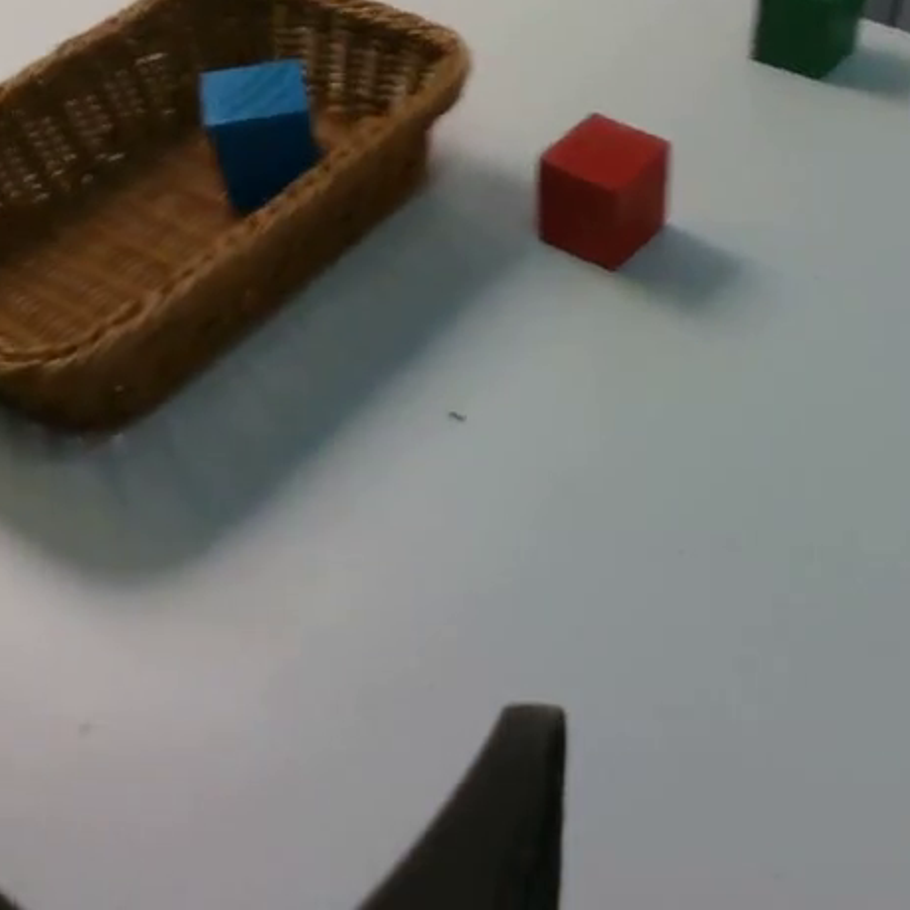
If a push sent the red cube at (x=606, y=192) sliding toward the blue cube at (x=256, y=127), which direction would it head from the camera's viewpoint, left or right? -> left
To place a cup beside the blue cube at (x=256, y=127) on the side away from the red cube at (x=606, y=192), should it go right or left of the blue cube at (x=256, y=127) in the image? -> left
